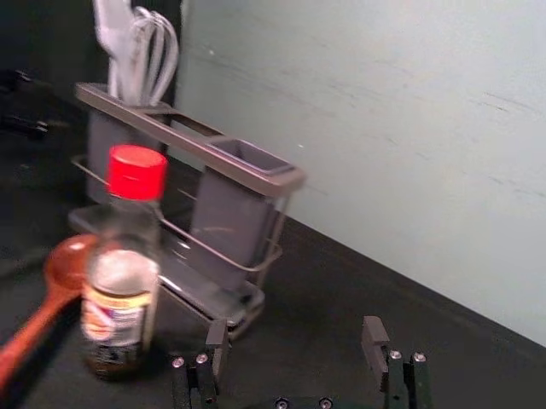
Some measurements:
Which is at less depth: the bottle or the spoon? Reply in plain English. Comparing how far the bottle and the spoon are from the camera, the nearer is the bottle.
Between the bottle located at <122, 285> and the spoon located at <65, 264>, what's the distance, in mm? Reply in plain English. Straight-line distance, the bottle located at <122, 285> to the spoon located at <65, 264>: 144 mm.
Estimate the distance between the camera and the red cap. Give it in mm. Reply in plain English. From the lens, the red cap is about 178 mm away.
